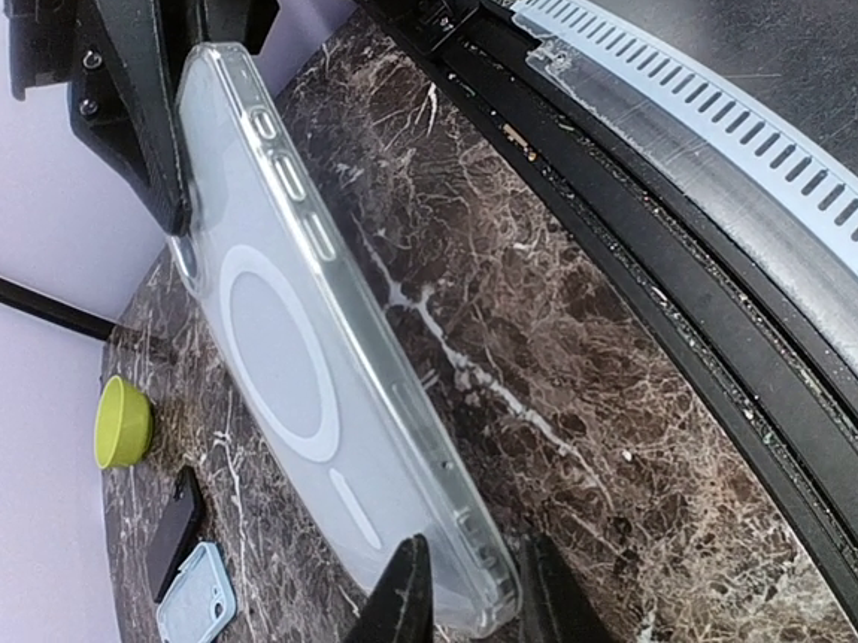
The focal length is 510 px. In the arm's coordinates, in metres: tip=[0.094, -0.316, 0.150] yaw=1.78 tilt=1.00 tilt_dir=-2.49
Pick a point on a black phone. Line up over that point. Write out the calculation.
Black phone: pixel (176, 530)
Spot straight below the gripper: (477, 557)
Error right in the image ≈ -0.415 m
Error up in the image ≈ -0.024 m (as if seen from straight overhead; perspective puts the point's pixel above the landing spot)
Image right, in the arm's axes = (cos(yaw), sin(yaw)) = (cos(1.78), sin(1.78)) = (-0.208, 0.978)
Image up, in the arm's axes = (-sin(yaw), cos(yaw)) = (-0.978, -0.208)
Move = error right * image right + error up * image up = -0.415 * (-0.208, 0.978) + (-0.024) * (-0.978, -0.208) = (0.110, -0.401) m
Target = tip + move = (0.094, -0.316) + (0.110, -0.401) = (0.204, -0.717) m
Distance to move = sqrt(0.110^2 + (-0.401)^2) = 0.416 m
Lined up before the move (within 0.02 m)? 0.416 >= 0.02, so no
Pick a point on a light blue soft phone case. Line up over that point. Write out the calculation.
Light blue soft phone case: pixel (197, 606)
Spot straight below the gripper: (477, 557)
Error right in the image ≈ -0.390 m
Error up in the image ≈ -0.093 m
Image right, in the arm's axes = (cos(yaw), sin(yaw)) = (cos(1.78), sin(1.78)) = (-0.208, 0.978)
Image up, in the arm's axes = (-sin(yaw), cos(yaw)) = (-0.978, -0.208)
Move = error right * image right + error up * image up = -0.390 * (-0.208, 0.978) + (-0.093) * (-0.978, -0.208) = (0.172, -0.362) m
Target = tip + move = (0.094, -0.316) + (0.172, -0.362) = (0.266, -0.678) m
Distance to move = sqrt(0.172^2 + (-0.362)^2) = 0.401 m
Lined up before the move (within 0.02 m)? 0.401 >= 0.02, so no
